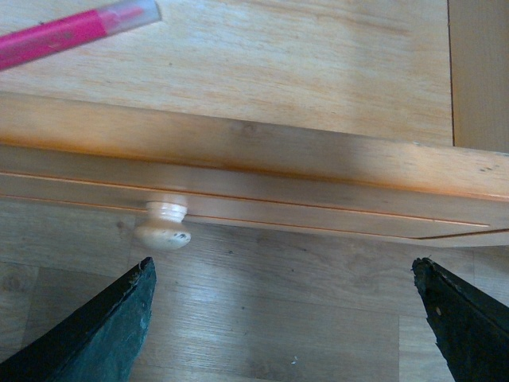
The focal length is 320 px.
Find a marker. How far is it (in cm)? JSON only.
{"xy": [37, 41], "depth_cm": 18.0}
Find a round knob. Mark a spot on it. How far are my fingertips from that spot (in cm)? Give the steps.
Where the fingertips would meet: pixel (279, 266), depth ≈ 10.0 cm
Round knob: pixel (163, 232), depth ≈ 13.4 cm
Forward = object depth - fingertip depth = 13.4 - 10.0 = 3.4 cm
Right of the fingertips ≈ -4.7 cm
Down from the fingertips ≈ -0.7 cm
Total distance = √(forward² + right² + down²) = √(3.4² + (-4.7)² + (-0.7)²) = 5.8 cm
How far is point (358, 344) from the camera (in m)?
0.456
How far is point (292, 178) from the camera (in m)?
0.082
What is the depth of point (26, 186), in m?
0.135
